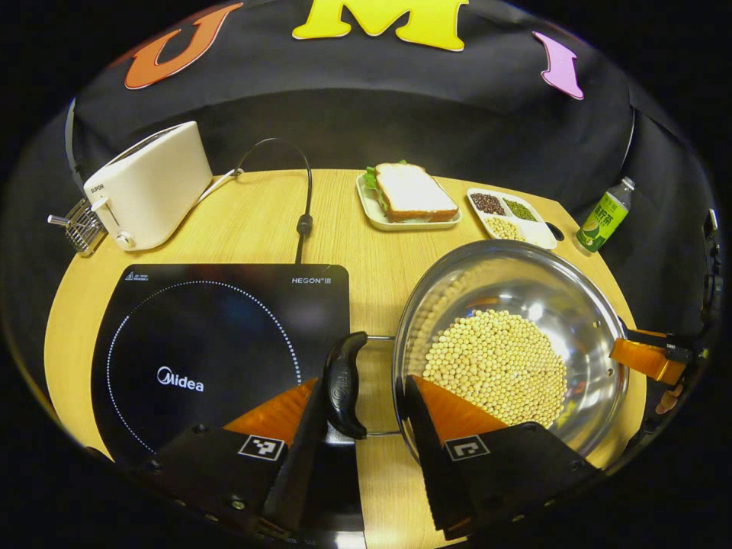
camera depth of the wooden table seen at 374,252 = 275 millimeters
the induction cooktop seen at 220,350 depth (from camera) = 145 millimeters
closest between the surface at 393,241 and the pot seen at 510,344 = the pot seen at 510,344
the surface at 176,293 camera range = 165 millimeters
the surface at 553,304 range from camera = 212 millimeters
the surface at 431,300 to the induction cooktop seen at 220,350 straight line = 166 millimeters
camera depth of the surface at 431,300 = 188 millimeters
